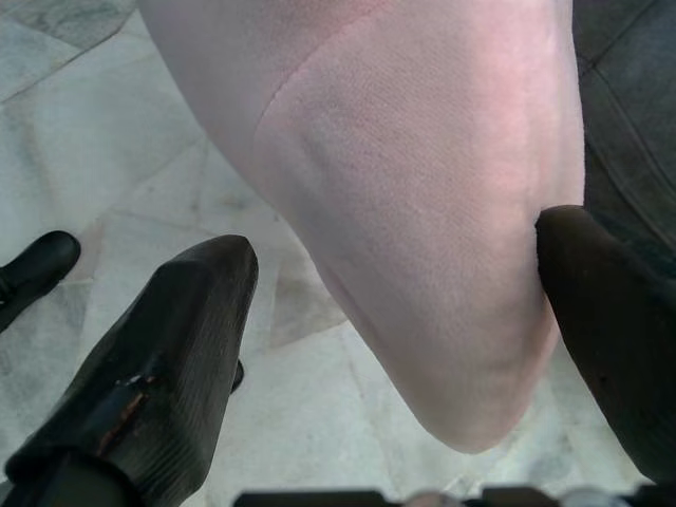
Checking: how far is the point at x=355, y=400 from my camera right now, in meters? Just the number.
0.622
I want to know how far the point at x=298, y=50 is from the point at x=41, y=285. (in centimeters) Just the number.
64.6
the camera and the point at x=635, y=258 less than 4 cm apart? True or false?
false
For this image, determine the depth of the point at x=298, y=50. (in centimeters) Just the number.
8.4
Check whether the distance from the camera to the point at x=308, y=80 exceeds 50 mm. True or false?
true
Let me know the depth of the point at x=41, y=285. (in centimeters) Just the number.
58.5
